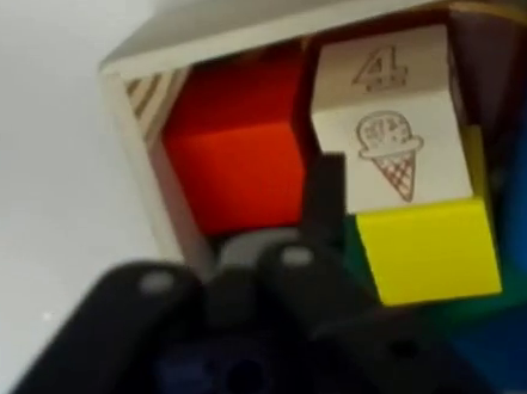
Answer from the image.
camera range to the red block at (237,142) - 7 in
